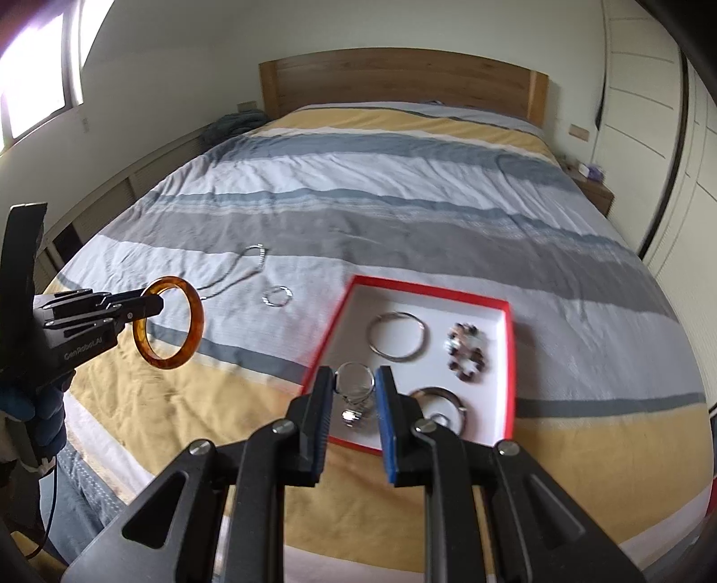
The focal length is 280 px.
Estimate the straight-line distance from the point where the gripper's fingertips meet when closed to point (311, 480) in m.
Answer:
0.067

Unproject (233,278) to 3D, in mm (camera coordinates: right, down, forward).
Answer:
(-193, -37, 409)

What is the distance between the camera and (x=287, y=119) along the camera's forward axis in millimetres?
1199

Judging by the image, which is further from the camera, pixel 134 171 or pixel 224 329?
pixel 134 171

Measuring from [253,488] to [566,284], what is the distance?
49.7cm

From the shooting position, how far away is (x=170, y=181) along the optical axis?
785 mm

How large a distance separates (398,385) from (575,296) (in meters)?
0.336

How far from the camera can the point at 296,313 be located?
35.5 centimetres

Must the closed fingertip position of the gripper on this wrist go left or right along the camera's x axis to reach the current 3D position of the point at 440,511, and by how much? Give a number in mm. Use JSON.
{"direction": "right", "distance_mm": 18}

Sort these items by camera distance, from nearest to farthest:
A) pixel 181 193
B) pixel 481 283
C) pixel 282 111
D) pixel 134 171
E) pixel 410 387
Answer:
pixel 410 387 → pixel 481 283 → pixel 181 193 → pixel 134 171 → pixel 282 111

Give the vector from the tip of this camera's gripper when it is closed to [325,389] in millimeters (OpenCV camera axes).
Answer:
(-12, -3, -27)

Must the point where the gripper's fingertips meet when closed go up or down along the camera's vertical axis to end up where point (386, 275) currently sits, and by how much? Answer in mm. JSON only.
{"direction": "up", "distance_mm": 75}

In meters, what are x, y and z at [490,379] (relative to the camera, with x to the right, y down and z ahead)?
(0.153, 0.087, 0.276)

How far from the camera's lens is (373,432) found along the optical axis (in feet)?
0.816

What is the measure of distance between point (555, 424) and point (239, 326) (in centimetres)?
40.5

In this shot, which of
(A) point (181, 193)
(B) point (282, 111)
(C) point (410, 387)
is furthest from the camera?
(B) point (282, 111)

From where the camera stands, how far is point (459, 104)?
1.231 m

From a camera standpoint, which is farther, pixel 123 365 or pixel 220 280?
pixel 220 280

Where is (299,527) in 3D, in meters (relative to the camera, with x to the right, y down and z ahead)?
(-0.049, 0.202, 0.182)

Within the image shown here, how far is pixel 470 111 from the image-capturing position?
1.101 meters

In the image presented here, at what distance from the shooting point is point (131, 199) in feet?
3.718

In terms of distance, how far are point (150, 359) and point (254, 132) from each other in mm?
1482

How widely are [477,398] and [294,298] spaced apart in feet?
0.871

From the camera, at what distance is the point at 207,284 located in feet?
1.329

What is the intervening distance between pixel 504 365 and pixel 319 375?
0.813 ft

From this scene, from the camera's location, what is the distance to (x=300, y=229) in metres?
0.489
